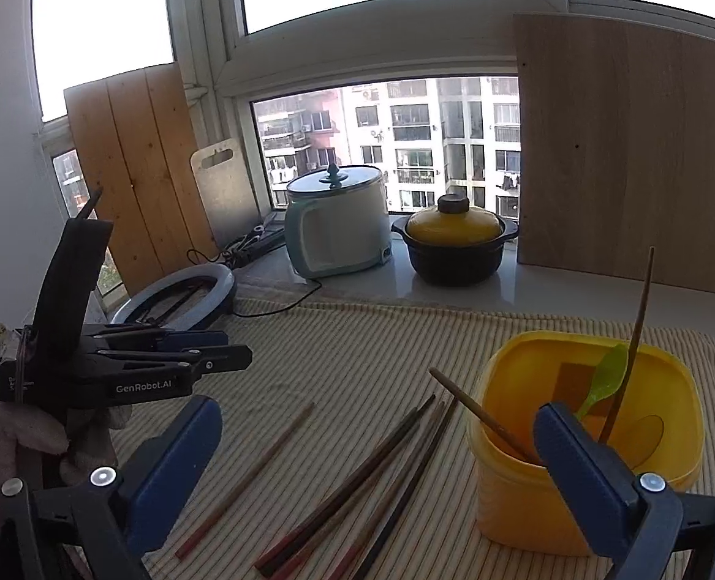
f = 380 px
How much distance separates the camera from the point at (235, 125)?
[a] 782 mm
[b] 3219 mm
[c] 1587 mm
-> [a] 782 mm
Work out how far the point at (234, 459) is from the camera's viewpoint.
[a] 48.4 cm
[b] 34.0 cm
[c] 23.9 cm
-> [b] 34.0 cm
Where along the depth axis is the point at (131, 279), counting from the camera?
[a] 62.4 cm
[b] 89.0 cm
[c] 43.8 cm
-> [a] 62.4 cm
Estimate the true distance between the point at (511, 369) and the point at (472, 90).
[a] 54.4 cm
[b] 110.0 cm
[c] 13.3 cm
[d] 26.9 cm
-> [a] 54.4 cm
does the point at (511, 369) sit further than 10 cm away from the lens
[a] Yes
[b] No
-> [a] Yes
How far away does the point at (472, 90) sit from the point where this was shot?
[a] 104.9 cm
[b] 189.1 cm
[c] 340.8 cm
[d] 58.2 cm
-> [d] 58.2 cm
